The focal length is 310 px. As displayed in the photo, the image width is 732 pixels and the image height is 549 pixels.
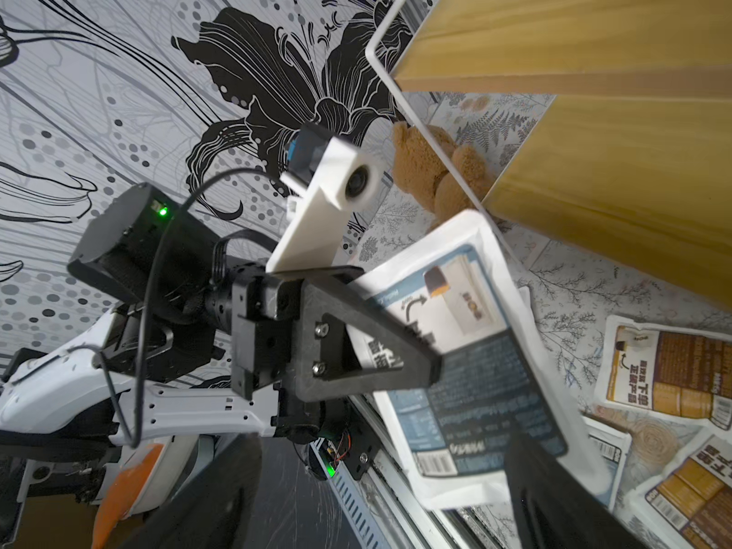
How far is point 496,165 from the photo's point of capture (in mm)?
563

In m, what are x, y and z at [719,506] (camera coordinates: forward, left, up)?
(0.233, -0.289, -0.176)

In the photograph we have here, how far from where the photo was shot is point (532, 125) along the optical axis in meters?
0.54

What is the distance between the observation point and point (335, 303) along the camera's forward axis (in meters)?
0.16

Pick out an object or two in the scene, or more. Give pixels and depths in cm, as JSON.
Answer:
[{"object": "held pouch", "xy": [480, 333], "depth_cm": 13.7}, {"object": "bear", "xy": [423, 161], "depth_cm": 52.4}]

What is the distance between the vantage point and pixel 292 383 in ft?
0.60

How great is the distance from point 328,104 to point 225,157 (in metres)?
0.25

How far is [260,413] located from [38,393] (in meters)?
0.23

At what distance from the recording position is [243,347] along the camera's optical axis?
0.17 metres

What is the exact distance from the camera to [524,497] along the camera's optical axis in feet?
0.27

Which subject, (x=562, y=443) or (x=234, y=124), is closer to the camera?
(x=562, y=443)

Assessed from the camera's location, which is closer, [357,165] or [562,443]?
[562,443]

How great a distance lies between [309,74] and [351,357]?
65.2 cm

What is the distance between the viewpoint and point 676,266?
0.21 metres

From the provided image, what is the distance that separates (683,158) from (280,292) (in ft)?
1.03

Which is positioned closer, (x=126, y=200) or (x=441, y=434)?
(x=441, y=434)

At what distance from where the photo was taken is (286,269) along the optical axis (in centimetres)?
18.9

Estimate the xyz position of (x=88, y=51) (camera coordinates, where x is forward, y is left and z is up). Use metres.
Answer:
(0.484, 0.413, 0.311)
